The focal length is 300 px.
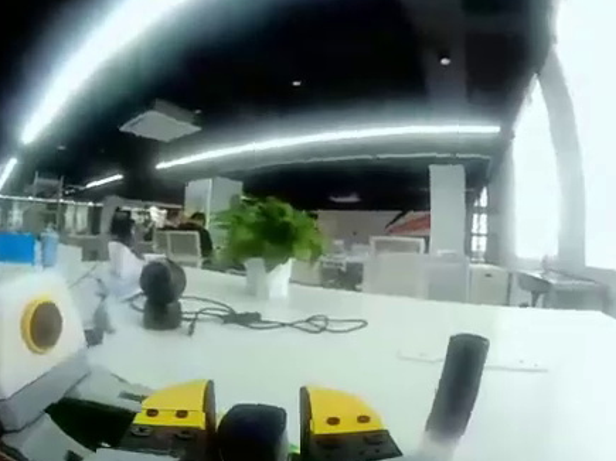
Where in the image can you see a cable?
(276, 320)

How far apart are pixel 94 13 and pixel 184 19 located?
781mm

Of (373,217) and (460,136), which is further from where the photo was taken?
(373,217)

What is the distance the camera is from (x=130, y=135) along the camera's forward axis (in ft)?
12.604

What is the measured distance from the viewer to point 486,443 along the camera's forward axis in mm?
204

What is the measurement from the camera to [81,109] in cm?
285.1

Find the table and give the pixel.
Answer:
(595, 416)

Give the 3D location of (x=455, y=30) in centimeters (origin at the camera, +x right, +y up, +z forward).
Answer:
(131.9, 170.0, 191.7)

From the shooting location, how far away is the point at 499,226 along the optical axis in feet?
14.025

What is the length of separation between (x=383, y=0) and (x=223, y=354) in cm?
245.6

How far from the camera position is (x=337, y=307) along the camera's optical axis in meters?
0.886

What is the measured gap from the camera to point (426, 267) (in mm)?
1333

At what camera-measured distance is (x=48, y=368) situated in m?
0.088

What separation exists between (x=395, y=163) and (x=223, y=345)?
17.664ft

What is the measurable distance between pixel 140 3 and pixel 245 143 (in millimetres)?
2922

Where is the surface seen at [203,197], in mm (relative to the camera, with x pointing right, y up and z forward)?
(-1714, 561, 4724)

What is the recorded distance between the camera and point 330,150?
4.849 metres

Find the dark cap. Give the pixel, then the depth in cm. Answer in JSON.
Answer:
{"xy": [255, 447], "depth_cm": 8.0}

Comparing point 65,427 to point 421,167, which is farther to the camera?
point 421,167

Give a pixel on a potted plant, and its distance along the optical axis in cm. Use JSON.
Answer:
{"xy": [262, 242], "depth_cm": 85.0}
